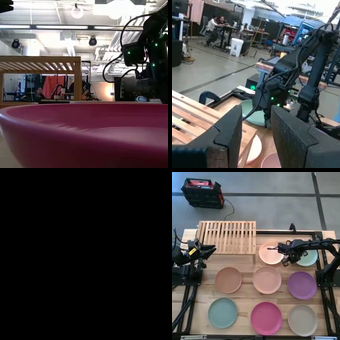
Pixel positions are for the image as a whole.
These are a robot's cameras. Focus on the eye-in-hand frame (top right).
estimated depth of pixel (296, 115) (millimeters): 799
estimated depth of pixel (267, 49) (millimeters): 5667
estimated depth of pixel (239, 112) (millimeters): 91
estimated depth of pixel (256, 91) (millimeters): 544
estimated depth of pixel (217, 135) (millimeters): 64
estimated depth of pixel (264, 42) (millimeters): 5601
